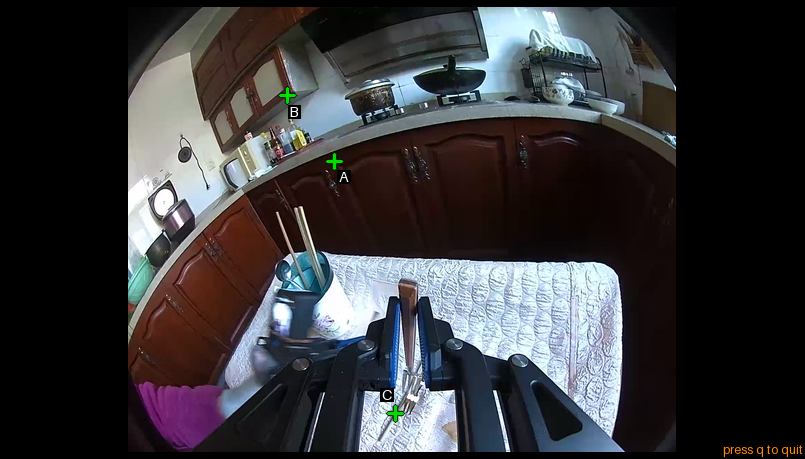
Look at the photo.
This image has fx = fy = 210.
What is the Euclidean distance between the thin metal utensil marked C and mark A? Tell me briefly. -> 94.4 cm
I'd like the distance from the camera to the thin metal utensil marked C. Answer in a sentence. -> The thin metal utensil marked C sits about 24.7 cm away.
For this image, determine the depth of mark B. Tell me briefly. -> 88.5 cm.
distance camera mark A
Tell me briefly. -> Around 86.7 cm.
